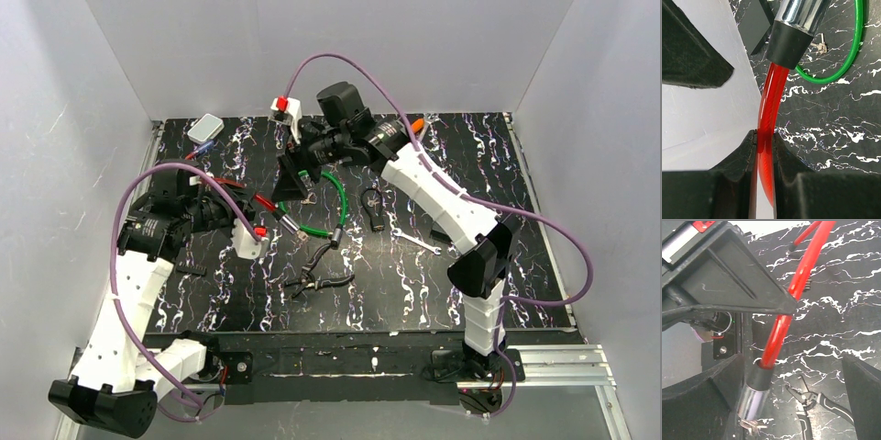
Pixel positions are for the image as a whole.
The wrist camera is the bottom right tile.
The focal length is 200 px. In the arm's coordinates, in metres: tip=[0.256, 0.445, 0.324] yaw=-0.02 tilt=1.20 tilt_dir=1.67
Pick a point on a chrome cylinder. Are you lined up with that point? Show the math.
Chrome cylinder: pixel (754, 399)
Where the gripper would land, going straight down: (833, 381)
Gap right in the image: about -0.046 m
Gap up in the image: about -0.031 m
Image right, in the arm's axes = (cos(yaw), sin(yaw)) = (cos(-0.02), sin(-0.02)) = (1.000, -0.020)
Image up, in the arm's axes = (-sin(yaw), cos(yaw)) = (0.020, 1.000)
Move = gap right * image right + gap up * image up = -0.046 * (1.000, -0.020) + (-0.031) * (0.020, 1.000) = (-0.047, -0.030) m
Goal = tip + move = (0.256, 0.445) + (-0.047, -0.030) = (0.209, 0.415) m
Distance to move = sqrt((-0.047)^2 + (-0.030)^2) = 0.056 m
Lined up (within 0.02 m)? 0.056 >= 0.02, so no
